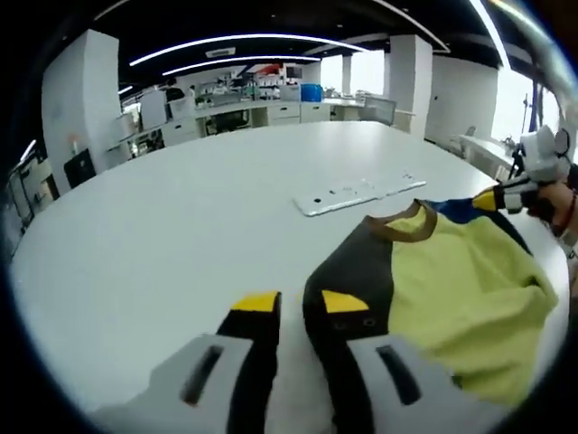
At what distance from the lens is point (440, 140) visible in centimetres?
354.9

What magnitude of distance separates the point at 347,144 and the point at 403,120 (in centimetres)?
358.6

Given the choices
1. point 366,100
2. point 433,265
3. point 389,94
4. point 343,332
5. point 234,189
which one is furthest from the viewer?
point 389,94

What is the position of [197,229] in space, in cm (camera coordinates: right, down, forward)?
(-13.5, 2.3, 23.2)

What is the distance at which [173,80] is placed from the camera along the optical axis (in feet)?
8.94

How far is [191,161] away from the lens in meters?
0.45

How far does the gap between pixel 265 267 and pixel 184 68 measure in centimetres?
665.4

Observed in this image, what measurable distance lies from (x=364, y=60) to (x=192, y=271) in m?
6.51

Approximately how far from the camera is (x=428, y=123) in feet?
12.10

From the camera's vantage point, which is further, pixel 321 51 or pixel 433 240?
pixel 321 51

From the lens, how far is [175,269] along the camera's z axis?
0.580 feet

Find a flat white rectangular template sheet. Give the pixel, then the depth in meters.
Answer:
(361, 193), 0.300 meters

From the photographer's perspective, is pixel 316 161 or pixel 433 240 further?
pixel 316 161

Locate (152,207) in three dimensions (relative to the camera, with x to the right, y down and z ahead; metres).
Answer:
(-0.265, -0.009, 0.275)

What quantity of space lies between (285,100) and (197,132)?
4.862 ft

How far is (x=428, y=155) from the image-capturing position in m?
0.52

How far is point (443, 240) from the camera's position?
20.0 centimetres

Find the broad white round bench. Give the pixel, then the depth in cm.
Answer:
(180,226), 23.6 cm

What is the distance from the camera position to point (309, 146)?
1.626ft
